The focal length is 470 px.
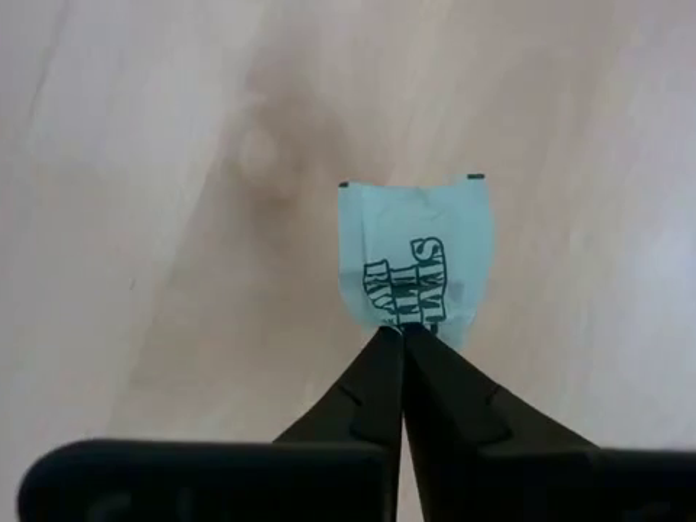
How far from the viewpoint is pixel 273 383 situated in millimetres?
138

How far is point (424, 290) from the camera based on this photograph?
0.10 meters

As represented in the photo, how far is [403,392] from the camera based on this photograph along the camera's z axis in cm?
8.4

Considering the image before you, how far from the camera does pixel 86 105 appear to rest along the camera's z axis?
0.13 metres

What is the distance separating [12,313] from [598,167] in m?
0.18

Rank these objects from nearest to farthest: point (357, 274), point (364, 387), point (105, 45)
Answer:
point (364, 387)
point (357, 274)
point (105, 45)

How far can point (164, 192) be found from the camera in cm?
13.2

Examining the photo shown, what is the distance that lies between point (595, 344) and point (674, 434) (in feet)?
0.14

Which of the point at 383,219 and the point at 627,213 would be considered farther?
the point at 627,213

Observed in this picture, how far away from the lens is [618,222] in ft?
0.49

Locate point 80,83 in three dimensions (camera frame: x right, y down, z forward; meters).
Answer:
(-0.074, -0.049, 0.128)

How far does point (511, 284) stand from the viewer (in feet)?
0.48

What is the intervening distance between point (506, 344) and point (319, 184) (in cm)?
7.6

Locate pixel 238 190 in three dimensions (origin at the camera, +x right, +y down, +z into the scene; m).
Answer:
(-0.031, -0.020, 0.135)

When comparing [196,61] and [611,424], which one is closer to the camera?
[196,61]

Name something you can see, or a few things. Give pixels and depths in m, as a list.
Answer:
- pale green Stevia packet (418, 260): 0.102 m

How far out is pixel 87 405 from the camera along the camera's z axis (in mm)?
132

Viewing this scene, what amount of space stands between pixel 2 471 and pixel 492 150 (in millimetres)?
171
